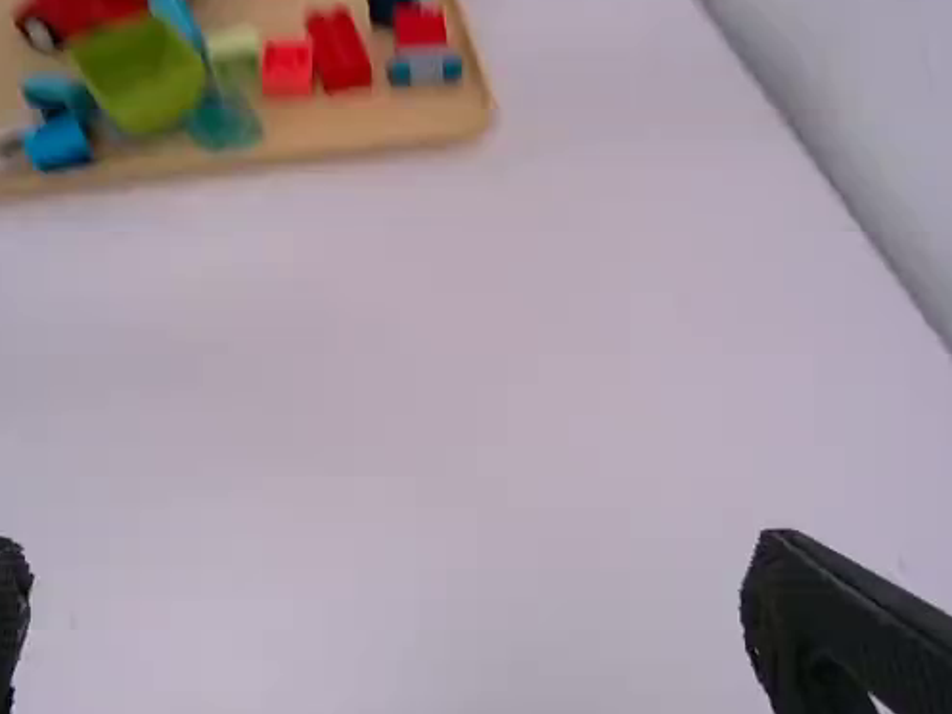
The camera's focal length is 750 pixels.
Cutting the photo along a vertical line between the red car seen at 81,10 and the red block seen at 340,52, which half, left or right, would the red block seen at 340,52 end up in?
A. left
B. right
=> B. right
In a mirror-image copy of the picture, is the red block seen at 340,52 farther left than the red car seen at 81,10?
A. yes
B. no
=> A. yes
